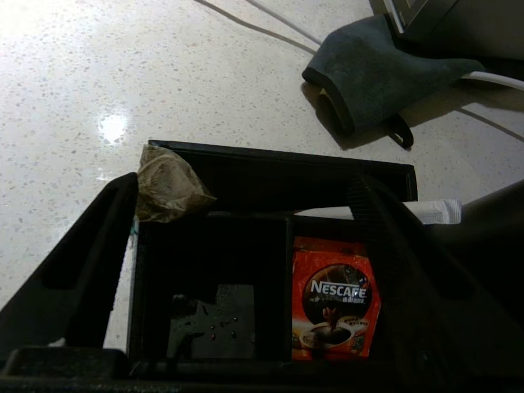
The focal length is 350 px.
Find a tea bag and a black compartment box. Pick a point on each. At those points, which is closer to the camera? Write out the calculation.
Tea bag: pixel (166, 186), depth ≈ 16.8 cm
Black compartment box: pixel (281, 164), depth ≈ 20.1 cm
Depths: 16.8 < 20.1
Closer to the camera: tea bag
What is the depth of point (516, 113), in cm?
38.9
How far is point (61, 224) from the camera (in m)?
0.261
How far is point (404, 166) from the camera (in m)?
0.212
